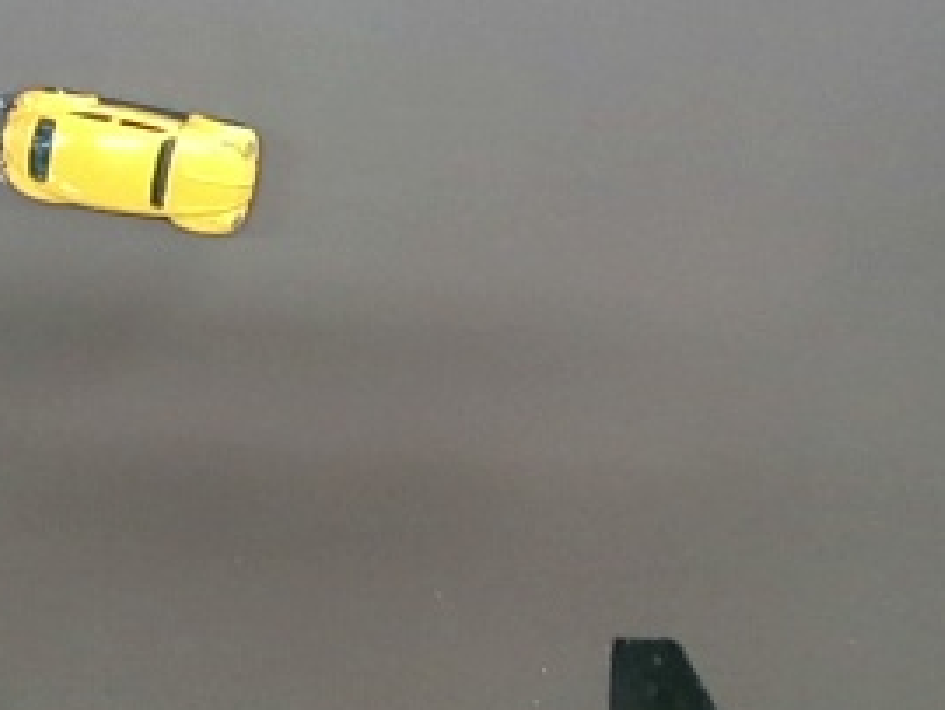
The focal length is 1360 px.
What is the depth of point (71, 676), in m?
0.61
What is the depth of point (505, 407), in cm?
60.2
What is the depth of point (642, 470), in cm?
60.8
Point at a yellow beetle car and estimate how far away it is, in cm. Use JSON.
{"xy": [61, 148], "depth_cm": 54.5}
